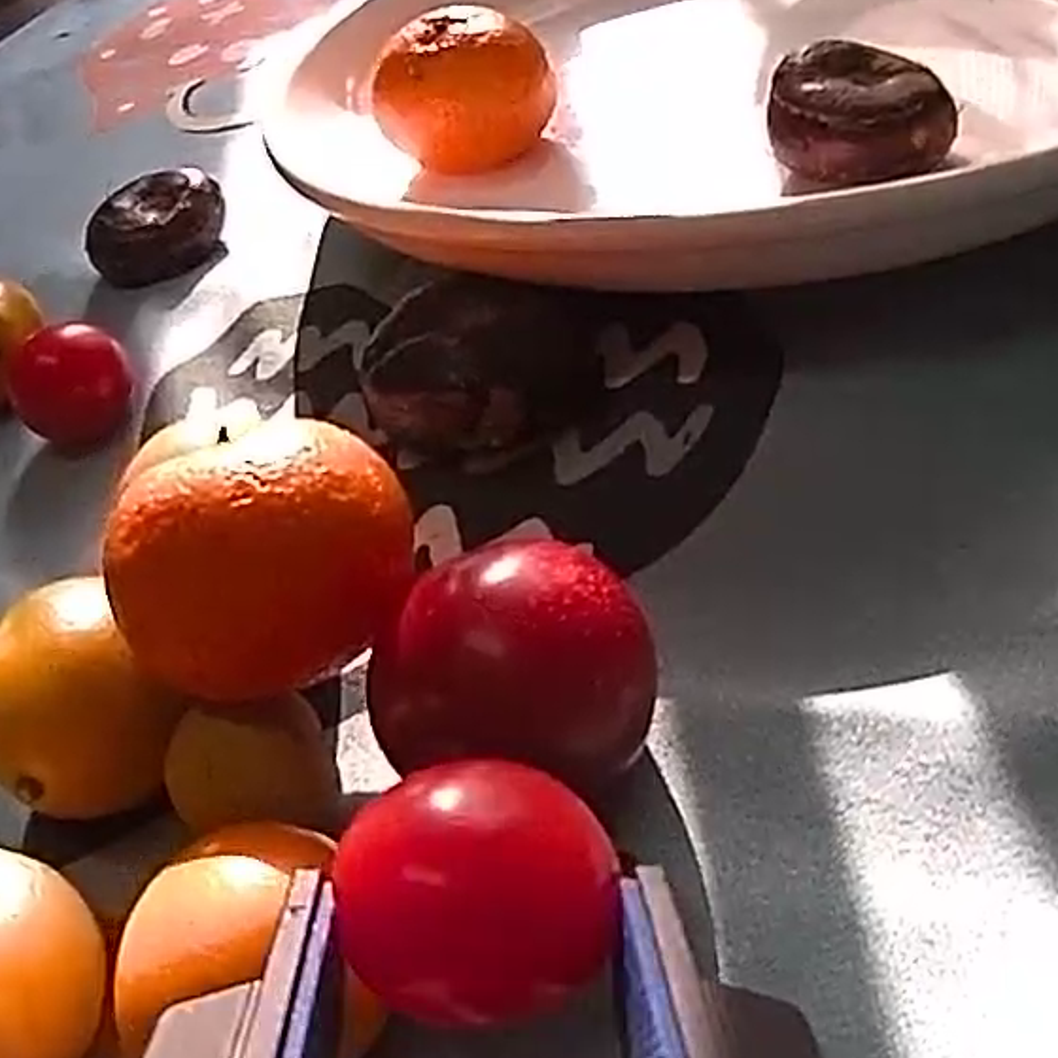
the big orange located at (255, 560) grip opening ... 4.4 cm
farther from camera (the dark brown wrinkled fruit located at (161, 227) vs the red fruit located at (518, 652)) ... The dark brown wrinkled fruit
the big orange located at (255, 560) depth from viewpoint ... 15.1 cm
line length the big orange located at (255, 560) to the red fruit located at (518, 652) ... 3.7 cm
